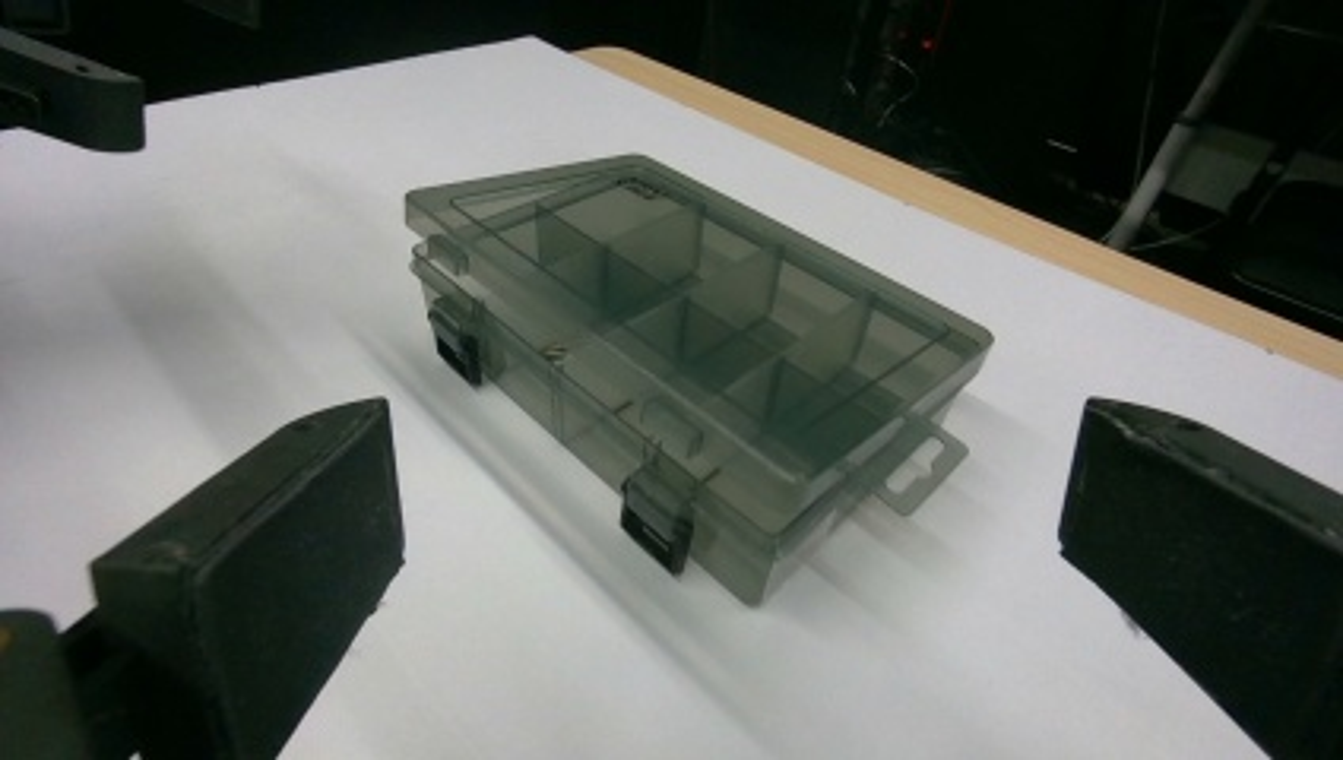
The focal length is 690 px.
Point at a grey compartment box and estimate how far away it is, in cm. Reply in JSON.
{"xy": [761, 387], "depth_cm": 24.3}
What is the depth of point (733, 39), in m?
1.559
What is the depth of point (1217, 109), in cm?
128.4
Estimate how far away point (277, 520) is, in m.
0.063
